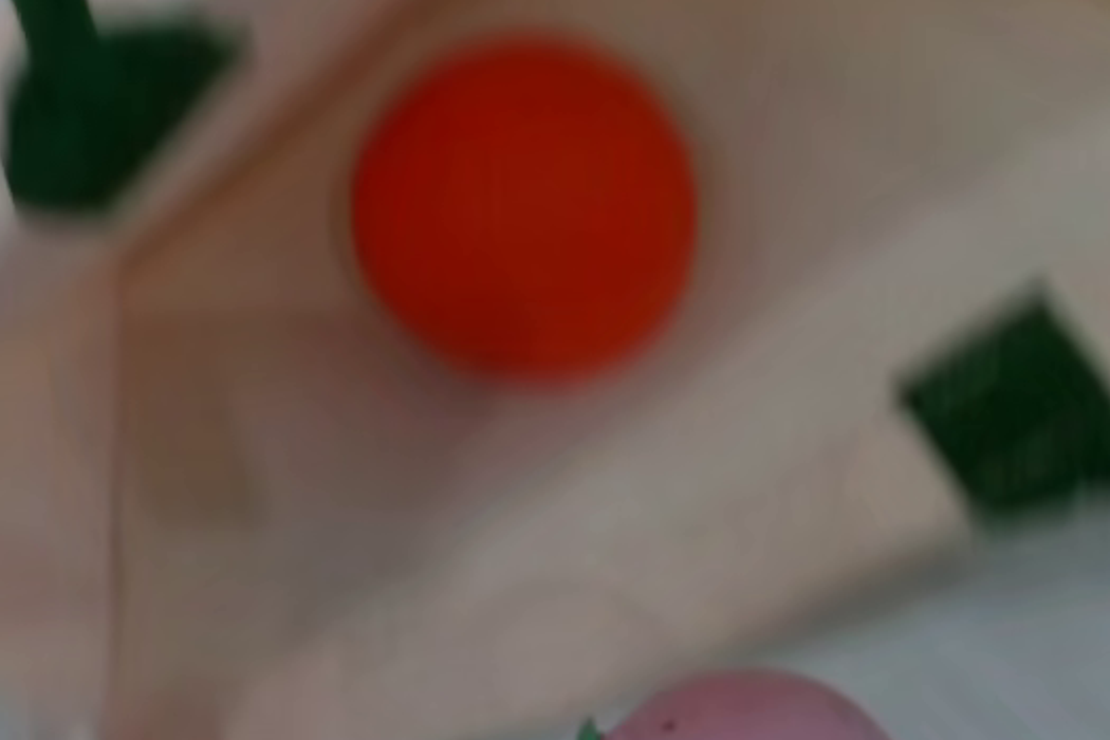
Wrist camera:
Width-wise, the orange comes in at 4.1 inches.
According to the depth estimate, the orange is 14.6 inches from the camera.
